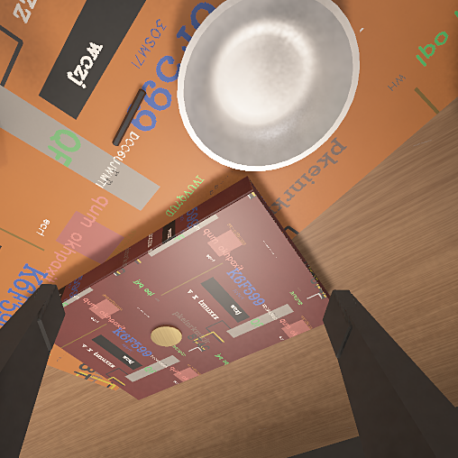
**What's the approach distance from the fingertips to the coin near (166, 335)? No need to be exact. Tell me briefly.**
Looks like 7 cm.

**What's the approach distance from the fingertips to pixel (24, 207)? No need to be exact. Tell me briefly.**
Looks like 9 cm.

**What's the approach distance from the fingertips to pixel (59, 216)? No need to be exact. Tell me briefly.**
Looks like 9 cm.

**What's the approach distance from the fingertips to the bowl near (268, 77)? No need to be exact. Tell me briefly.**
Looks like 9 cm.

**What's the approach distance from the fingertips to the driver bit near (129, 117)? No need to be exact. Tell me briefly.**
Looks like 9 cm.

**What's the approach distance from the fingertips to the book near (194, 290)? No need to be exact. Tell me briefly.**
Looks like 7 cm.

